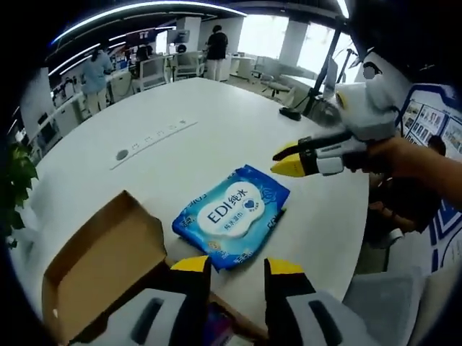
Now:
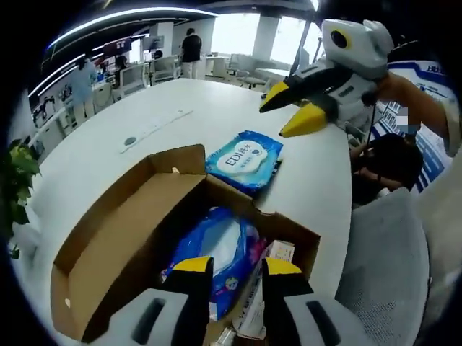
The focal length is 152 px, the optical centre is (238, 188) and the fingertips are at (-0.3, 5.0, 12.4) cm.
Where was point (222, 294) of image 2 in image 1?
out of view
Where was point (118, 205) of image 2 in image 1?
[98, 239]
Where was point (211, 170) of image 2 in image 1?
[189, 224]
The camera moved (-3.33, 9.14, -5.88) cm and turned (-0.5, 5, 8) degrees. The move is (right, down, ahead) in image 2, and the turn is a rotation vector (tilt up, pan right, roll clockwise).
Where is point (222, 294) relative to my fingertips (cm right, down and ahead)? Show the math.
In image 1: out of view, so can't triangulate
Estimated depth ≈ 13.7 cm
Right of the camera ≈ -1.7 cm
Down from the camera ≈ 11.7 cm
From the fingertips = (right, down, depth) - fingertips = (-1.7, 11.7, 13.7) - (-0.3, 5.0, 12.4) = (-1.4, 6.7, 1.3) cm
Would the fingertips close on that exact spot? no
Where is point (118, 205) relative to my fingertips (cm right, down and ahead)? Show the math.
In image 1: (98, 239)
Lens distortion: too large to triangulate
Estimated depth ≈ 20.5 cm
Right of the camera ≈ -21.0 cm
Down from the camera ≈ 3.1 cm
From the fingertips = (right, down, depth) - fingertips = (-21.0, 3.1, 20.5) - (-0.3, 5.0, 12.4) = (-20.7, -1.9, 8.1) cm
Would the fingertips close on that exact spot? no
